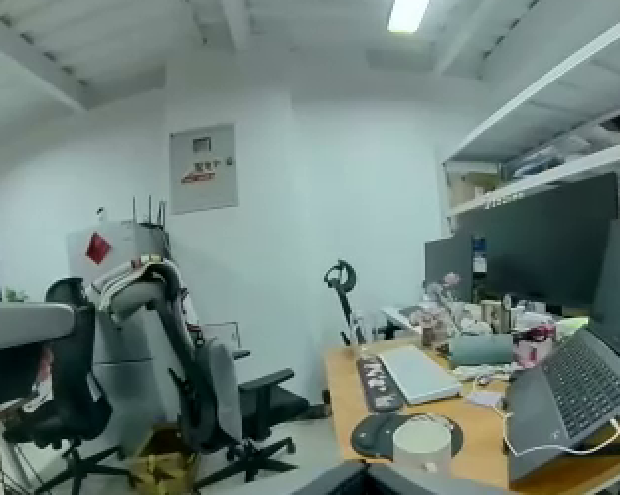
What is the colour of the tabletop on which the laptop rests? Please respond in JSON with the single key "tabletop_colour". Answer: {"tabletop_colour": "light brown"}
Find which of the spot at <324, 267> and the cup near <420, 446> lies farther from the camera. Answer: the spot at <324, 267>
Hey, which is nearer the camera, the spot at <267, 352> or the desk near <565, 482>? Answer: the desk near <565, 482>
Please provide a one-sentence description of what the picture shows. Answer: The picture shows an office with white walls, in which a wooden desk holds a laptop, a keyboard, a mug and assorted small items beside dark monitors, while office chairs and a grey wall panel are visible to the left.
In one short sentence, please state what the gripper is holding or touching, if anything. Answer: The gripper does not appear to be holding anything.
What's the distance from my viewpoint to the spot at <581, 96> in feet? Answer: 3.5 ft
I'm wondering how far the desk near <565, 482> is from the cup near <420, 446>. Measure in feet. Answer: 0.8 ft
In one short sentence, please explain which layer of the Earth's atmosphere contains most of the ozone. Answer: Most of the ozone in the Earth's atmosphere is found in the stratosphere.
